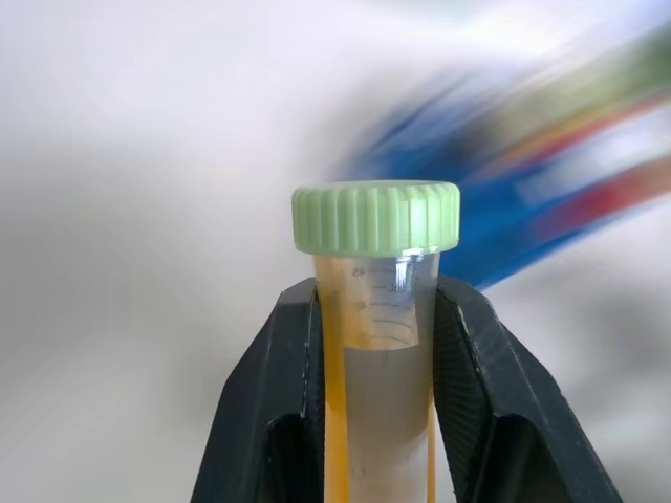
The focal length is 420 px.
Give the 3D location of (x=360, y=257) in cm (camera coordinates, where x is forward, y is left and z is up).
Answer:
(7.6, -0.5, -0.1)

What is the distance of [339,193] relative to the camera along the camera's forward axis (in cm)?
7.6

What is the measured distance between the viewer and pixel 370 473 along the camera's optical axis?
0.09m

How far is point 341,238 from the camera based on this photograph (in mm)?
77

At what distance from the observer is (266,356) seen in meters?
0.07

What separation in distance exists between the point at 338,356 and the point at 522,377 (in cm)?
3.6

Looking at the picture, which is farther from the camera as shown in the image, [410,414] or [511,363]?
[410,414]

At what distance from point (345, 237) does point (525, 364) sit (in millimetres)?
37

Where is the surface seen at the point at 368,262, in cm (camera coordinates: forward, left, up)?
(7.8, -0.6, -0.2)

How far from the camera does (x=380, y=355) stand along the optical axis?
0.267 ft

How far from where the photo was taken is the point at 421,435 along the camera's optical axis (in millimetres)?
88

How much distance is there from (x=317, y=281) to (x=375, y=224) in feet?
0.07

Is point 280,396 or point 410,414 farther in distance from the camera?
point 410,414

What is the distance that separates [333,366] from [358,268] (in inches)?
0.88

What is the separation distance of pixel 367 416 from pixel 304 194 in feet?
0.15

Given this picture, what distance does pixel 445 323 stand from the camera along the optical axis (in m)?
0.08

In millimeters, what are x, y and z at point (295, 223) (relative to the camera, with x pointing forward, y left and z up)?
(84, 8, 6)

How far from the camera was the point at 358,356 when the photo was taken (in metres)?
0.08

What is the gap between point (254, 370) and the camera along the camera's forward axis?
0.07 metres

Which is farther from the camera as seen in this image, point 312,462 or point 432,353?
point 432,353

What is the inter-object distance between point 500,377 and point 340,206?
1.53 inches
